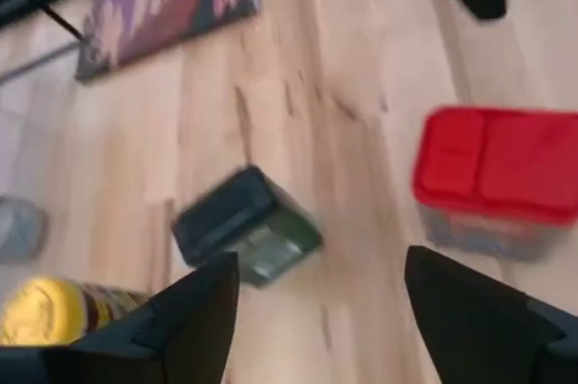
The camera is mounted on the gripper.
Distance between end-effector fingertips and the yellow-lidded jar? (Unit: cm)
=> 14.4 centimetres
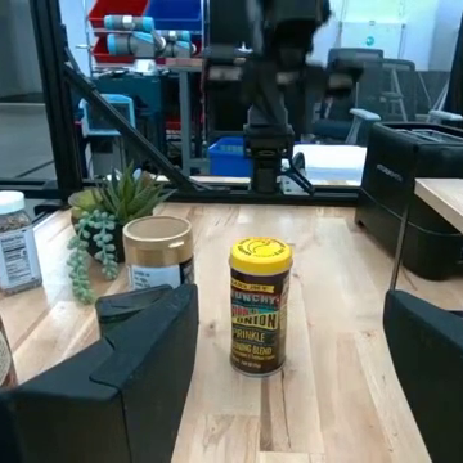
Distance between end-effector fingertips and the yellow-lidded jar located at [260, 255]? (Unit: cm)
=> 20.5 centimetres
